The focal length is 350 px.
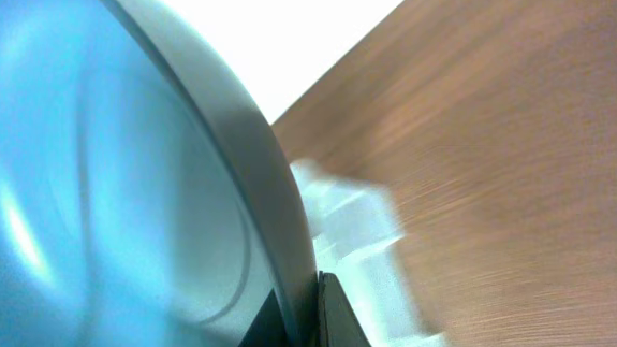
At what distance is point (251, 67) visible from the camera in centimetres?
46.4

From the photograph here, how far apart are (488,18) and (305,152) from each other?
28.3cm

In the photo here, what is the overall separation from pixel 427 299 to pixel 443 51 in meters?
0.263

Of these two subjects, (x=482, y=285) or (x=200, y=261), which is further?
(x=482, y=285)

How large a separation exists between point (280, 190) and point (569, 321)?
32.1cm

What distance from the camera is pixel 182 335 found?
148mm

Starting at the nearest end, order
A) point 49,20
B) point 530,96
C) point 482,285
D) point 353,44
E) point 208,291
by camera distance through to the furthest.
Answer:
point 49,20 < point 208,291 < point 530,96 < point 482,285 < point 353,44

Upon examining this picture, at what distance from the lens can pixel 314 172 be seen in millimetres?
504

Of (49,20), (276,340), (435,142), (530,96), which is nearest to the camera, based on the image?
(276,340)

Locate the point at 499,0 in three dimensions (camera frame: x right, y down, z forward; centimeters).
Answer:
(18.0, -16.3, 32.7)

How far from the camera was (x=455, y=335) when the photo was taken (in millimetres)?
353

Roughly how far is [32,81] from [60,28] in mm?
29

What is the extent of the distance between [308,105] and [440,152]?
21.9 centimetres

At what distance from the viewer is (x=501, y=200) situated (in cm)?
32.4

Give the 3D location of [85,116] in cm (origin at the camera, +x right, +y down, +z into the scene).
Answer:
(-8.3, -2.1, 12.5)

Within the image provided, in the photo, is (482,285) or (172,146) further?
(482,285)

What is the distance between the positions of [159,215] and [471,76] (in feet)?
1.068

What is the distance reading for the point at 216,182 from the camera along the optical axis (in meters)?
0.115

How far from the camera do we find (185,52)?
69mm

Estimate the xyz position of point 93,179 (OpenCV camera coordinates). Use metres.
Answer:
(-0.086, 0.003, 0.137)

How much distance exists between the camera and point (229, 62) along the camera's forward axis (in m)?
0.443

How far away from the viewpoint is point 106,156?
0.425ft

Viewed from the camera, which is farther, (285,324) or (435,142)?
(435,142)
